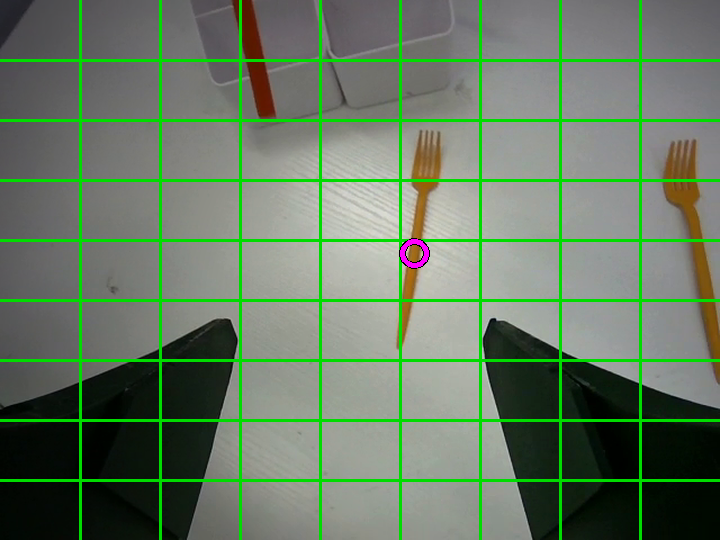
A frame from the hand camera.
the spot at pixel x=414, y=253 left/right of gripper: Right.
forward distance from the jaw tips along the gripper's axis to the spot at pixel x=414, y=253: 6.3 in.
